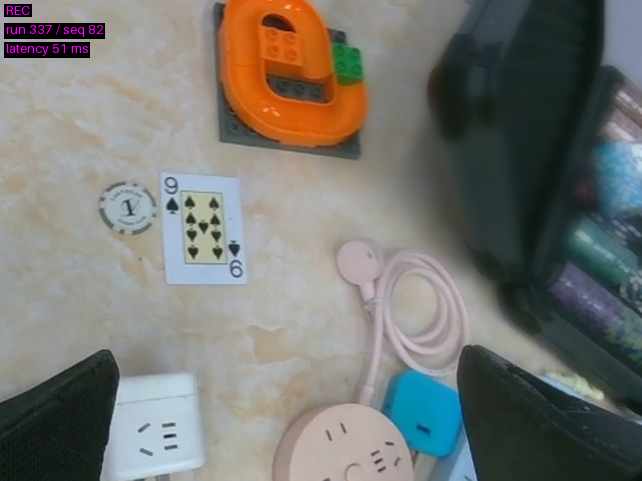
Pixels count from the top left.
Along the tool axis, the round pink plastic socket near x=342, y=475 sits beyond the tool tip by 0.073 m.
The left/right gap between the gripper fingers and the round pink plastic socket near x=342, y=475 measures 0.036 m to the right.
